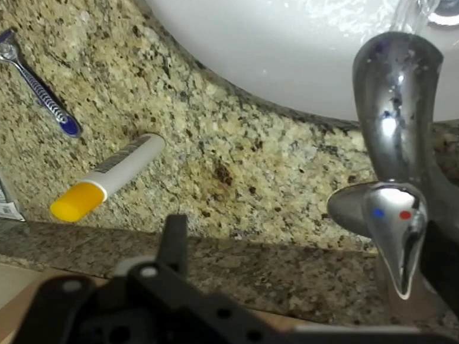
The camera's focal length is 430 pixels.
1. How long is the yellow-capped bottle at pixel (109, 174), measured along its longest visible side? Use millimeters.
117
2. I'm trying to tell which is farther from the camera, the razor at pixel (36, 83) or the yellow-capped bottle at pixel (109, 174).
razor
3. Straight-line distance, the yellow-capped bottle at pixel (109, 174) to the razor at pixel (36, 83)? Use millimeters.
170
